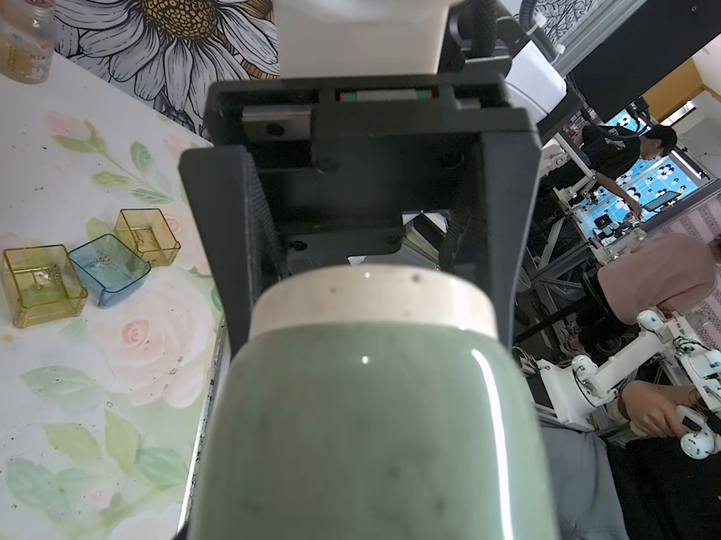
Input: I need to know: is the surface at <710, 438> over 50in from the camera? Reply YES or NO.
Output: NO
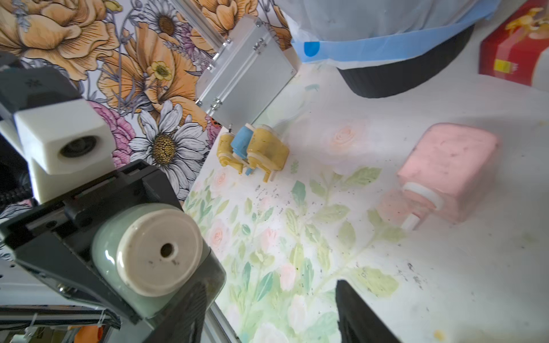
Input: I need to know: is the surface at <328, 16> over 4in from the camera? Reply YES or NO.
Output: YES
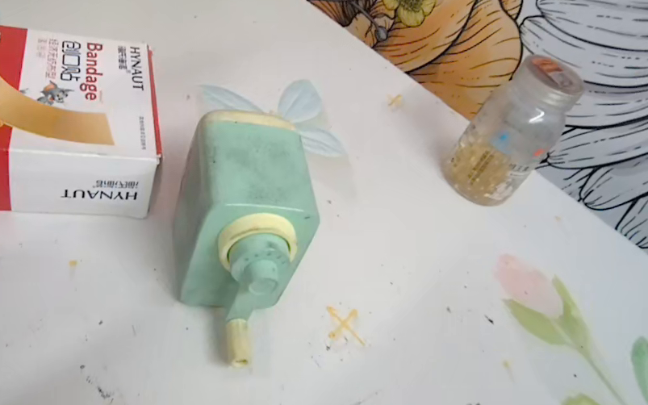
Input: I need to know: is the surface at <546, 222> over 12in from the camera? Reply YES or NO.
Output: YES
